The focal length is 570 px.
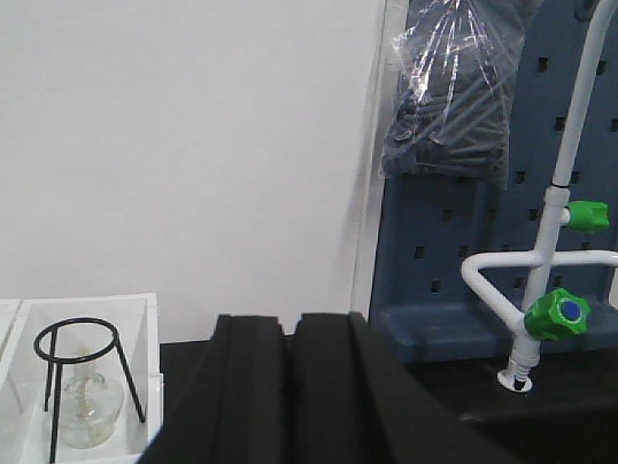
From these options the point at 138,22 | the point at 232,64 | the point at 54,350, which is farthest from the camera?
the point at 232,64

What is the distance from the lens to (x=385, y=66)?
0.74 meters

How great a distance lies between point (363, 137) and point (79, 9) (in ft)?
1.27

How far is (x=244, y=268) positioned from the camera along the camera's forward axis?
2.647 feet

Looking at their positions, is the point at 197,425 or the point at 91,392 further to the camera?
the point at 91,392

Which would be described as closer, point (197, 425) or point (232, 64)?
point (197, 425)

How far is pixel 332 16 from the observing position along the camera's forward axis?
707mm

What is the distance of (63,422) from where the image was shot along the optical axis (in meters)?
0.59

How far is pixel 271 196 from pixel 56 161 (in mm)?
277

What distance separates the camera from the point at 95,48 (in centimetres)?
65.2

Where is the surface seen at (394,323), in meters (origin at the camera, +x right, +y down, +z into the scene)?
(0.122, 0.130, 0.826)

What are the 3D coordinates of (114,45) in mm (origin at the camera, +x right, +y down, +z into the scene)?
(-230, -221, 655)

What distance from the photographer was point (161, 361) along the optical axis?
779mm

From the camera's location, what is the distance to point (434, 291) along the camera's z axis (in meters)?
0.87

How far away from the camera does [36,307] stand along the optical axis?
0.67 meters

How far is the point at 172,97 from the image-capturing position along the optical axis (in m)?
0.69

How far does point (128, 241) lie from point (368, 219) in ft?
1.09

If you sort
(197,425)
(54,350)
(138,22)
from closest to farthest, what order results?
(197,425) → (54,350) → (138,22)

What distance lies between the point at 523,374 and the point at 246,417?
57.3 cm

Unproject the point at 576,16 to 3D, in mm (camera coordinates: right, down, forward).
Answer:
(354, -287, 759)

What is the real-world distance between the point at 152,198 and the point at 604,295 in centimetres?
72.0

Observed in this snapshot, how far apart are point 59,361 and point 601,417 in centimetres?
67.1

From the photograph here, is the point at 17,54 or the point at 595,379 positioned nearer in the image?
the point at 17,54
